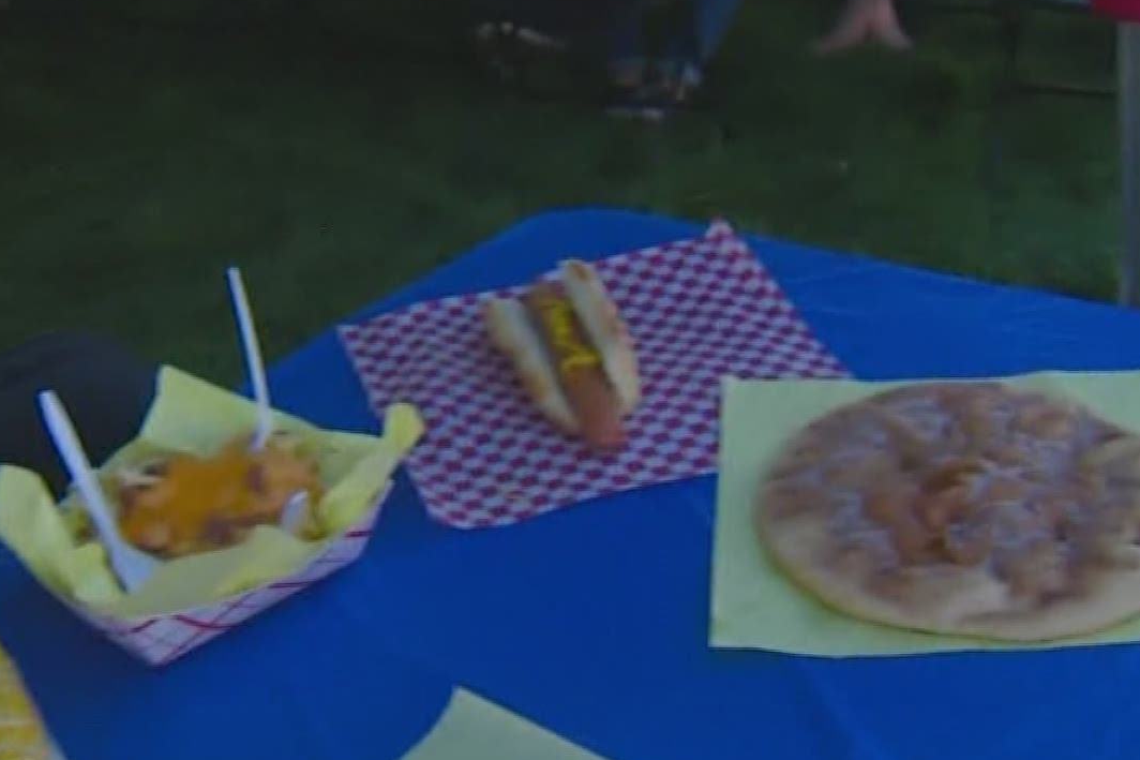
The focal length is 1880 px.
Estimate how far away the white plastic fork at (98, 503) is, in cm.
127.6
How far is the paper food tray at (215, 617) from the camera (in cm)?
124.8
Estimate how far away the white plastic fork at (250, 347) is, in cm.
139.5
